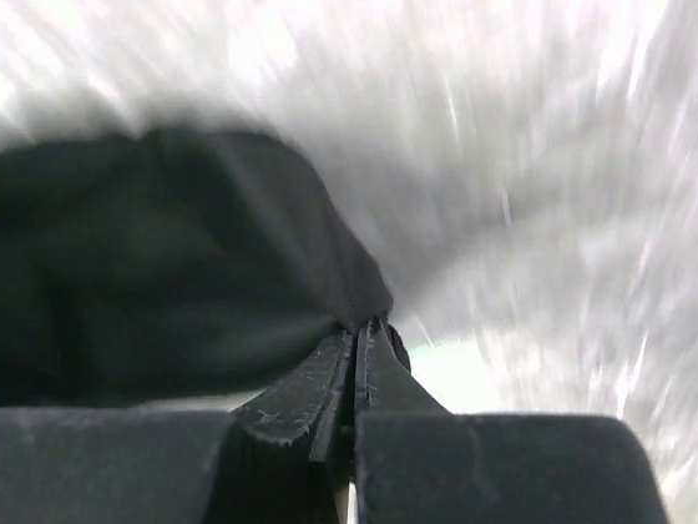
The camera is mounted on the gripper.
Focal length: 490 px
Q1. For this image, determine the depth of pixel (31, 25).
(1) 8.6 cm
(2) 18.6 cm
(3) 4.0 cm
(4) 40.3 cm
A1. 4

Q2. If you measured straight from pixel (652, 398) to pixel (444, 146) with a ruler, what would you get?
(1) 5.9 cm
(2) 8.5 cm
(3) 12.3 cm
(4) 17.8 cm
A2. 4

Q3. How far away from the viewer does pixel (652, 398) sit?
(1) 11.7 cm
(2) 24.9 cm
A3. 2

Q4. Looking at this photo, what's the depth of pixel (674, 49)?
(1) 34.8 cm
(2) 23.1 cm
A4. 2

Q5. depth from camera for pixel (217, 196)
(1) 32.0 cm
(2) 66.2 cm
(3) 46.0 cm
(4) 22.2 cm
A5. 1

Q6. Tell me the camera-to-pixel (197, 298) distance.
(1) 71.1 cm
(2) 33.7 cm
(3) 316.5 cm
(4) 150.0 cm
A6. 2

